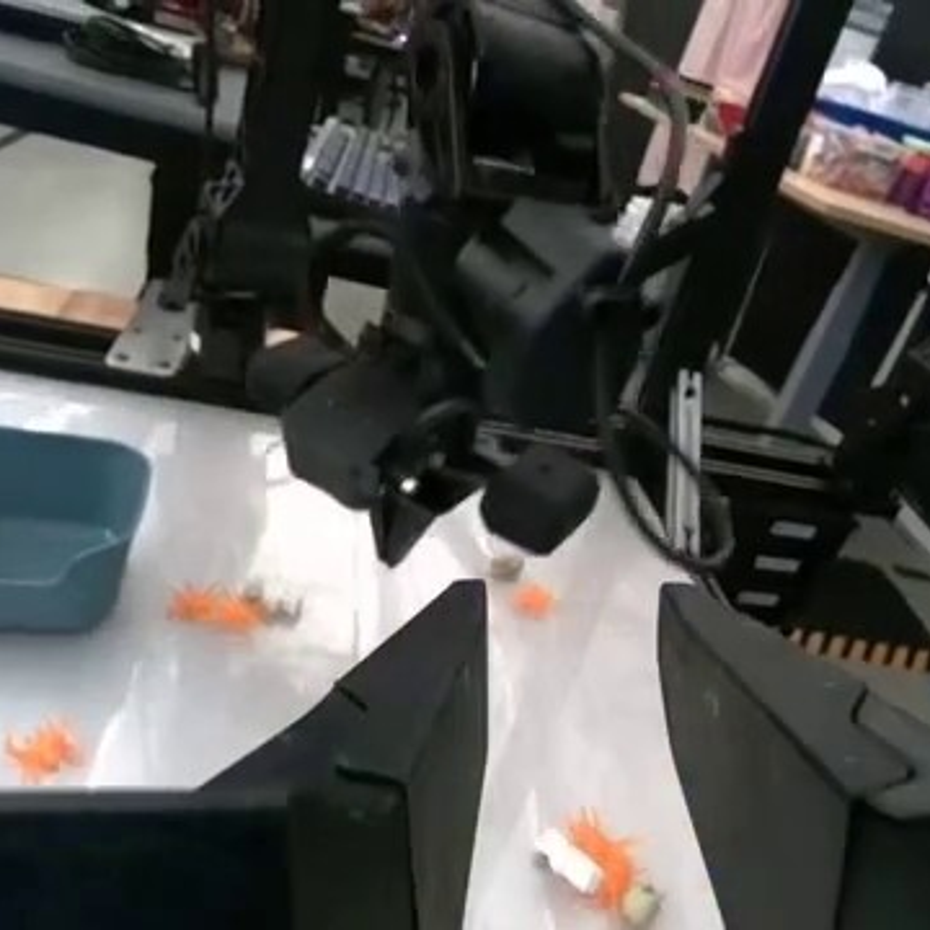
Query: Would you say the blue-grey bin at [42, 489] is less than 18 cm from the gripper's fingertips? Write 1 for yes and 0 for no.
Result: 0
Query: left or right of the jaws: the orange spider at [605, 851]
Result: Right
Query: For this image, determine the depth of the orange spider at [605, 851]. I need it in cm.
Result: 38.6 cm
Query: How far is the orange spider at [605, 851] from the tool's pointing line, up or down, in the wrist camera image, in cm?
Result: 24.1 cm down
